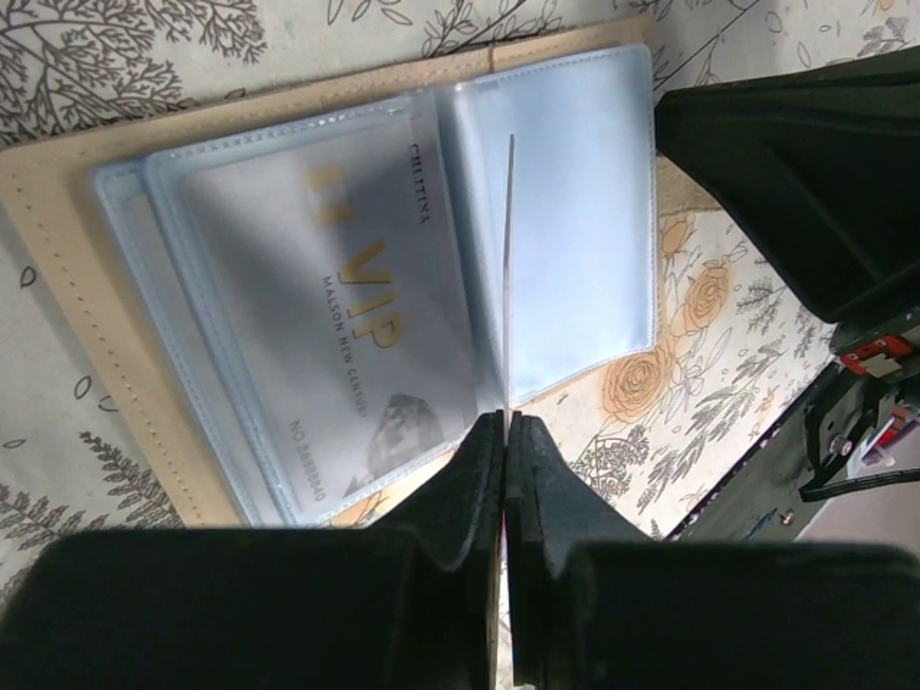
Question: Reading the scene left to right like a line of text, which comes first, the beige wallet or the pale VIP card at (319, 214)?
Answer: The beige wallet

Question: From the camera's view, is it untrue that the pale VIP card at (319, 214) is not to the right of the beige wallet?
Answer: Yes

